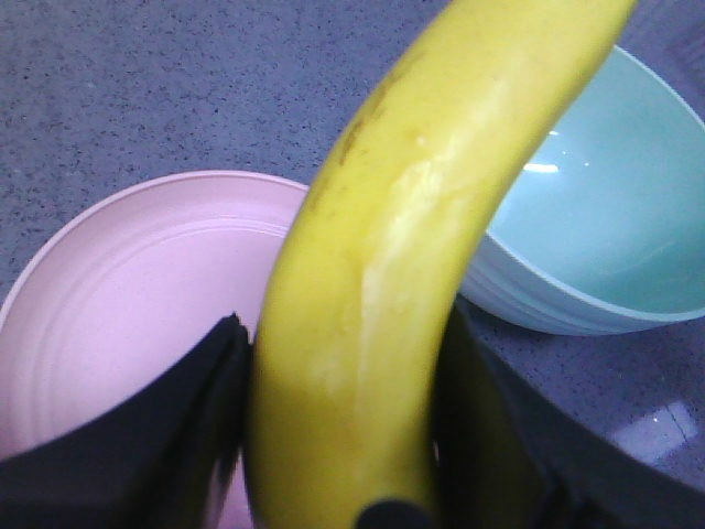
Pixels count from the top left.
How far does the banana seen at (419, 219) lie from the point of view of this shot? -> 10.0 cm
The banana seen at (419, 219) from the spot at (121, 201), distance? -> 19.6 cm
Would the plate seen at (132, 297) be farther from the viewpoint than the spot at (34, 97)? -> no
